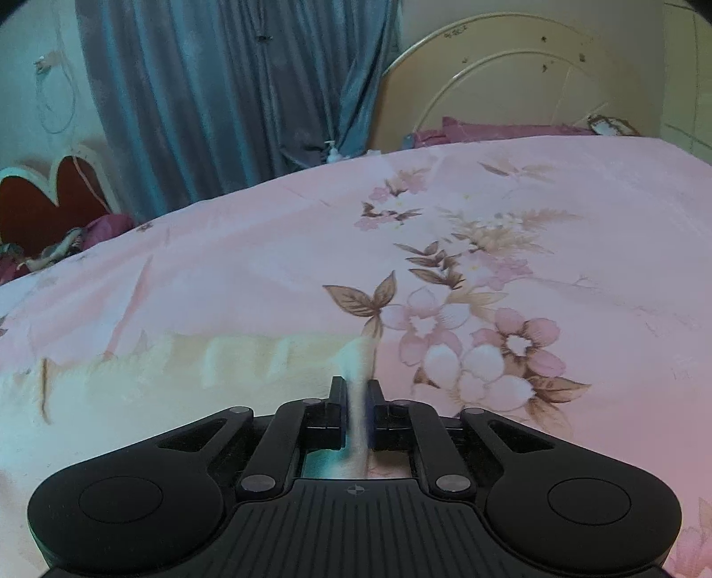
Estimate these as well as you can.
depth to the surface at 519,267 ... 20.8 cm
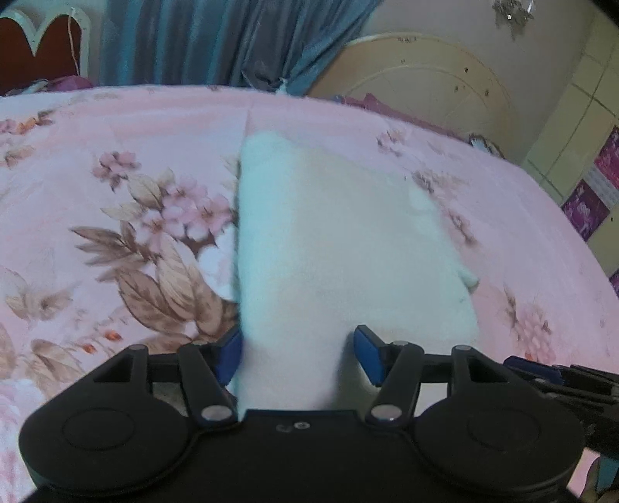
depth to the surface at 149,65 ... 104.6 cm
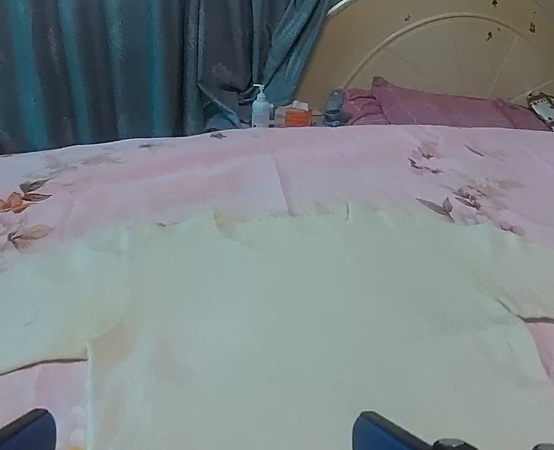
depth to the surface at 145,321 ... 35.0 cm
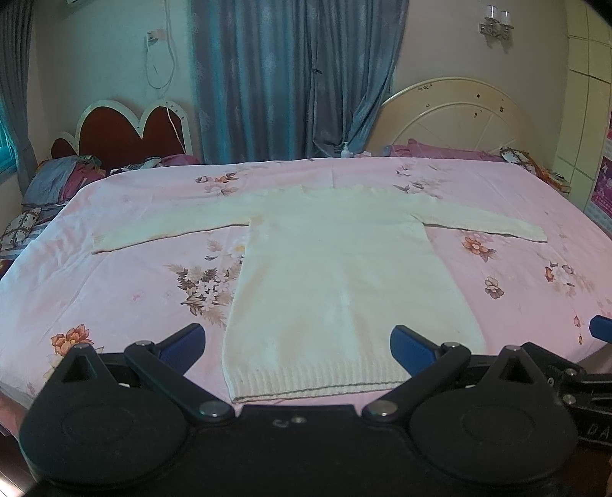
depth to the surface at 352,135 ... 185.3 cm
